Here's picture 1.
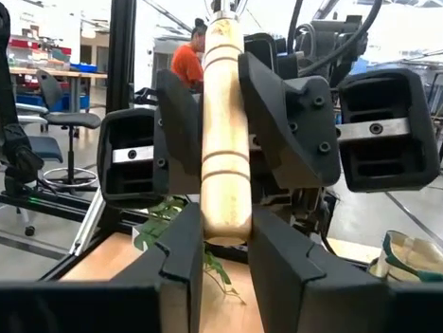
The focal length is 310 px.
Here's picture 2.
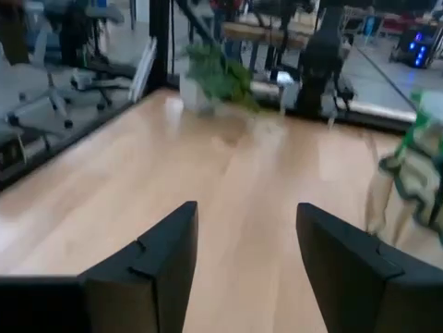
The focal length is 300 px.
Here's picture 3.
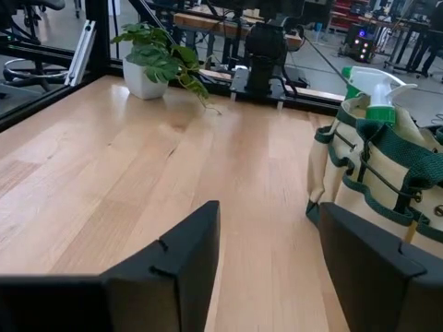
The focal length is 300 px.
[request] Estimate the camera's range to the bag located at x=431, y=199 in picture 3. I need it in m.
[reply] 0.204 meters.
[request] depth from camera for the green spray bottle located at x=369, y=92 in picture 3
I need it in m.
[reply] 0.287 meters.
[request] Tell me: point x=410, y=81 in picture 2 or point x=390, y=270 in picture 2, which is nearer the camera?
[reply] Point x=390, y=270 in picture 2.
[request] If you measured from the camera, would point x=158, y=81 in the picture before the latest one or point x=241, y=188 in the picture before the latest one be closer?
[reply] Point x=241, y=188 in the picture before the latest one.
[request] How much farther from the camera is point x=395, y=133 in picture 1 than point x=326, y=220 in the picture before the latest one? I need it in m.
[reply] 0.078 meters.
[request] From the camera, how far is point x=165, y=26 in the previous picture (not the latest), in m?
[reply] 0.652 meters.
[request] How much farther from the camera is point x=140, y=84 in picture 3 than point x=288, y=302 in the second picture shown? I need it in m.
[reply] 0.298 meters.
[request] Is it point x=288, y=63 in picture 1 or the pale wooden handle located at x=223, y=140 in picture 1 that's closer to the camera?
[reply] The pale wooden handle located at x=223, y=140 in picture 1.
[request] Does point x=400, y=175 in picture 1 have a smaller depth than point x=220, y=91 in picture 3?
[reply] Yep.
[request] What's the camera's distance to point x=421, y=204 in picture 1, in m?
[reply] 3.606 meters.
